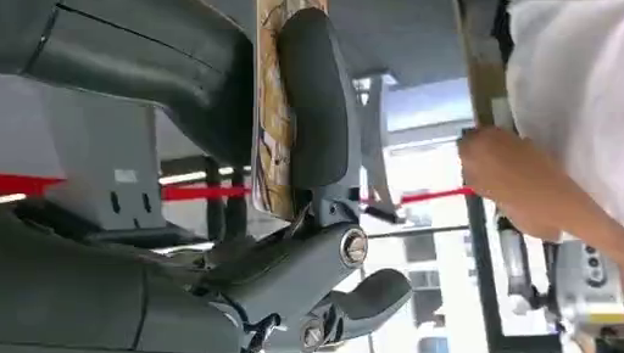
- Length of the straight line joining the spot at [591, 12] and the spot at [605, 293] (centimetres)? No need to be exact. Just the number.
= 115
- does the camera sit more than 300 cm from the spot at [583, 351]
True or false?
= False
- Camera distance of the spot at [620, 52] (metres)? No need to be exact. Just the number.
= 0.80
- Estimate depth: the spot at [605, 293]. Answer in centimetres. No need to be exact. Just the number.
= 167
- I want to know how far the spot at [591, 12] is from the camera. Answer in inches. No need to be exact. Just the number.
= 32
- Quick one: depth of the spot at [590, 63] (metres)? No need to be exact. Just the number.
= 0.83
